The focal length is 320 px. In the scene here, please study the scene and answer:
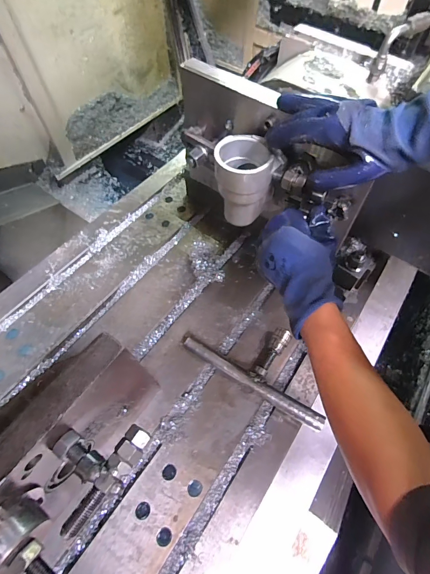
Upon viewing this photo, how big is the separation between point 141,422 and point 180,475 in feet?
0.297

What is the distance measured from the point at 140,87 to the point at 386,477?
4.830 feet

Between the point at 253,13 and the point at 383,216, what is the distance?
3.765ft

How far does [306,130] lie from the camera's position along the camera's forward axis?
32.9 cm

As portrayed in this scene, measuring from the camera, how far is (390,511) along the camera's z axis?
0.228 metres

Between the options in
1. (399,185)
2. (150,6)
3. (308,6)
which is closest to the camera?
(399,185)

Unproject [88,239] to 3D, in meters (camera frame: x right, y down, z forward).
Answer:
(-0.245, -0.094, 0.652)

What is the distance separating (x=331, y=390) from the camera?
305 mm

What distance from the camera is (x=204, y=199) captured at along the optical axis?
0.710m

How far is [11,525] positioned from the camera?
0.973 ft

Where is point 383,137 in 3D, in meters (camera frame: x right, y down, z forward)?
(0.169, -0.150, 0.302)

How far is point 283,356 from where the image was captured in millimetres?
540

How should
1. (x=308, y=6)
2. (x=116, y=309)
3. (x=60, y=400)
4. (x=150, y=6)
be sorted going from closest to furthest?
(x=60, y=400)
(x=116, y=309)
(x=308, y=6)
(x=150, y=6)

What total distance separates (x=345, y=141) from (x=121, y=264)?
1.478 ft

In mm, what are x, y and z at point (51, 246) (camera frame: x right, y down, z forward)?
(-500, -128, 1046)

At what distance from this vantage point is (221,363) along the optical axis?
50.3 centimetres

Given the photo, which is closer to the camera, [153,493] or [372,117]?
[372,117]

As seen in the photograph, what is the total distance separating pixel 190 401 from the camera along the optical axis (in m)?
0.494

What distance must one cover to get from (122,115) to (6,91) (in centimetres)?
42.6

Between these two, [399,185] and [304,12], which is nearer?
[399,185]

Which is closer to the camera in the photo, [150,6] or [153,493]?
[153,493]

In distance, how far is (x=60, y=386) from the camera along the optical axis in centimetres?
31.4

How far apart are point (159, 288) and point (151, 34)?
1.132 m
